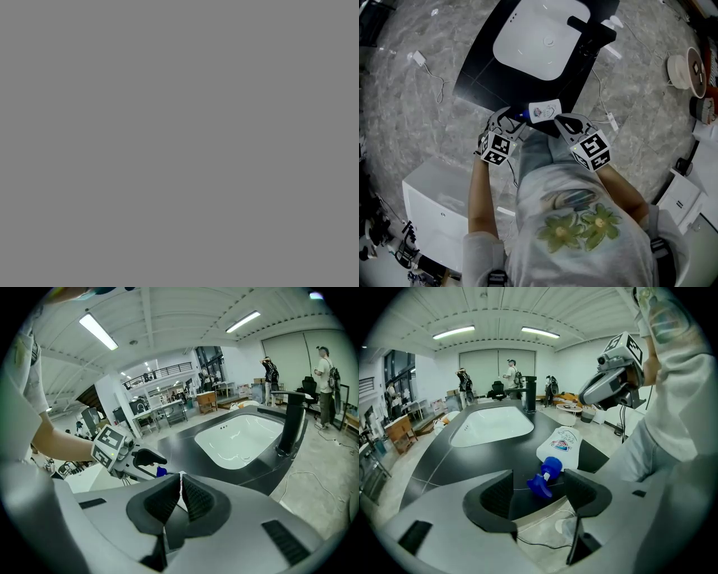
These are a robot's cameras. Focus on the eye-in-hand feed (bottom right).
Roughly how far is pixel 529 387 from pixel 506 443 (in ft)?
0.998

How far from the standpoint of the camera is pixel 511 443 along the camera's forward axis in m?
0.214

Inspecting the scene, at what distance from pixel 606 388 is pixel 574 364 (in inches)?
170.83

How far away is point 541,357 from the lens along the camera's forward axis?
362.1 centimetres

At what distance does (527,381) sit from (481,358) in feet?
14.888

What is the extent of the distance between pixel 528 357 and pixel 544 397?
2279 millimetres

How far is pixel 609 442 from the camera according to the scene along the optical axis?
1.577 metres

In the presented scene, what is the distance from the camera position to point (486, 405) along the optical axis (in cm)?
58.5

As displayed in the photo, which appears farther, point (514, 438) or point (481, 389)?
point (481, 389)

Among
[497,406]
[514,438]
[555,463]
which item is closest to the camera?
[555,463]

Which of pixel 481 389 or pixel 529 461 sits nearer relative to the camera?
pixel 529 461

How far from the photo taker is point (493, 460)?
0.161m

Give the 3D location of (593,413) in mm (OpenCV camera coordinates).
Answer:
(1655, -476, 2295)

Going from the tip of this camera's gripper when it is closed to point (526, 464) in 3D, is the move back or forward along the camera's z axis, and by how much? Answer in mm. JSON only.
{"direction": "forward", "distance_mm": 51}

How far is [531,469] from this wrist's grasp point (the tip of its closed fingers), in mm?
51

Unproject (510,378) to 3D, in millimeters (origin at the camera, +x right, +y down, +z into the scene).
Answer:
(-972, -1806, 2625)

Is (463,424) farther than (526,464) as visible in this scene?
Yes

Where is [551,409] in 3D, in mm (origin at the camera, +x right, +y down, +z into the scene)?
(518, -834, 3428)

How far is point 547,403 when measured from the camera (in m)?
3.641

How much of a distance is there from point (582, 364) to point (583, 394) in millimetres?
4069

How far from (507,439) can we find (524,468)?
0.105 metres

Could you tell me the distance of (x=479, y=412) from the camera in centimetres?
50.1

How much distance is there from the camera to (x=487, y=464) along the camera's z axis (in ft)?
0.499

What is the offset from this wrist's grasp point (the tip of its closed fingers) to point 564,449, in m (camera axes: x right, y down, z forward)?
(0.036, -0.020, 0.029)

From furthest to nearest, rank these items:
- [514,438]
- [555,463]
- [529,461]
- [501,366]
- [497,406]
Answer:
[501,366] > [497,406] > [514,438] > [529,461] > [555,463]

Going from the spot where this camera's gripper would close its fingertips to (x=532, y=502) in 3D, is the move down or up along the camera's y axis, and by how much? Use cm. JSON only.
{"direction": "down", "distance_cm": 5.2}

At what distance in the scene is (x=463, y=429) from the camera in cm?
31.9
